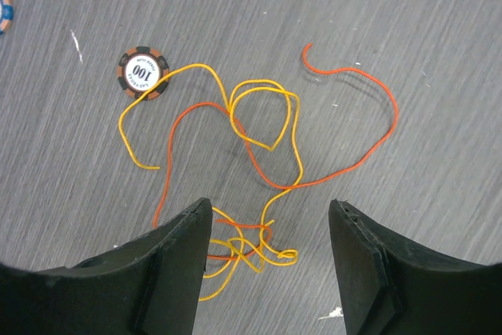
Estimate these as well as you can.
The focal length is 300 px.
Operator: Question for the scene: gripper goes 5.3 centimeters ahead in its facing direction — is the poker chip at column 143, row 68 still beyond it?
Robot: yes
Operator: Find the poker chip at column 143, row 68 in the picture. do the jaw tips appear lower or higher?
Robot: In the picture, the jaw tips appear lower than the poker chip at column 143, row 68.
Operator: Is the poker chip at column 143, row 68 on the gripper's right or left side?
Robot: Easy: left.
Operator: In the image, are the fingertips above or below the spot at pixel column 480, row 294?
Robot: In the image, the fingertips are above the spot at pixel column 480, row 294.
